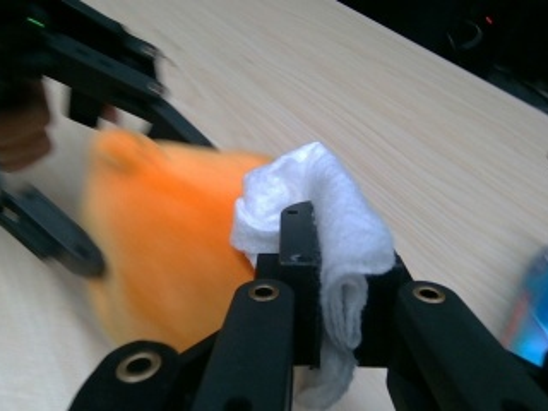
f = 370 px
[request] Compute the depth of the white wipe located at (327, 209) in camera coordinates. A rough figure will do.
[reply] ~0.09 metres
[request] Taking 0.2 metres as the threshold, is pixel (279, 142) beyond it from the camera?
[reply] Yes
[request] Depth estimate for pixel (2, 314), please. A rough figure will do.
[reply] ~0.21 metres
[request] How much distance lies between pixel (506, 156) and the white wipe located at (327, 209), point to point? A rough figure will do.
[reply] ~0.36 metres
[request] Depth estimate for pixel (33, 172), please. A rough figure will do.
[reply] ~0.28 metres
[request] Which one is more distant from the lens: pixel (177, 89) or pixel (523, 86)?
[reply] Pixel (523, 86)
